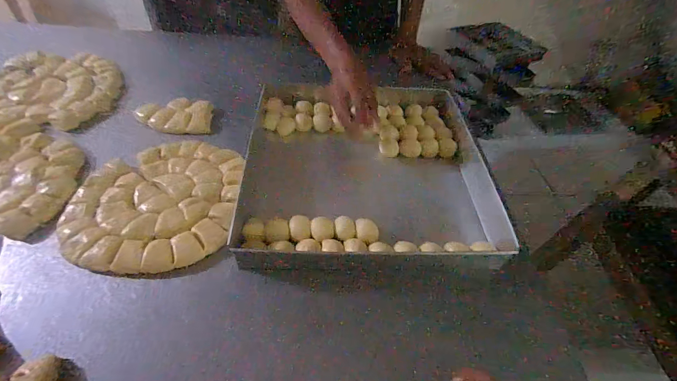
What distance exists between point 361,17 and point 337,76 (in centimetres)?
13.2

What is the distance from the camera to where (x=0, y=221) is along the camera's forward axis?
46.7 centimetres

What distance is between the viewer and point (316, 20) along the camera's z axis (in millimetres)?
679

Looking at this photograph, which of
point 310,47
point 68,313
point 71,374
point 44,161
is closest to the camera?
point 71,374

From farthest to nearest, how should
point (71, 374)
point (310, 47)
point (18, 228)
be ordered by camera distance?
point (310, 47), point (18, 228), point (71, 374)

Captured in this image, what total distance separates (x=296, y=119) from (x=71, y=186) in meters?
0.416

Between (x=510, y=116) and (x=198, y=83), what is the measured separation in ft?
2.104

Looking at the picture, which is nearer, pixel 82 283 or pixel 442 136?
pixel 82 283

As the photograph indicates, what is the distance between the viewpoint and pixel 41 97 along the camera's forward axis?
0.675 metres

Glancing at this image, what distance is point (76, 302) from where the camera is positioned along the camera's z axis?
1.348ft

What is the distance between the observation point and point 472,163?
60.6 centimetres

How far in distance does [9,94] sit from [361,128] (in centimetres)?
76.4

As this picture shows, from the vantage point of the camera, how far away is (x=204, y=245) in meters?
0.473

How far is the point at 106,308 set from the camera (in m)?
0.408

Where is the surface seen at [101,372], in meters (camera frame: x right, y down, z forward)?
(-0.278, 0.213, 0.365)

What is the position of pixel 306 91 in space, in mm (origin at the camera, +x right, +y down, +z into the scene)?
(-71, -221, 695)

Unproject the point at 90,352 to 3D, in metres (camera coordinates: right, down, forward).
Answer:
(-0.300, 0.196, 0.376)

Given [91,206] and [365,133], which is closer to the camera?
[91,206]

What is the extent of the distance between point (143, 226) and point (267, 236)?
19.0cm

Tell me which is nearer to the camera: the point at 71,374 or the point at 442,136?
the point at 71,374

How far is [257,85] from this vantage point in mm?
675

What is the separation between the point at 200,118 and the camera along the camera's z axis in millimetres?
662

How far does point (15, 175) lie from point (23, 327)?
280 mm
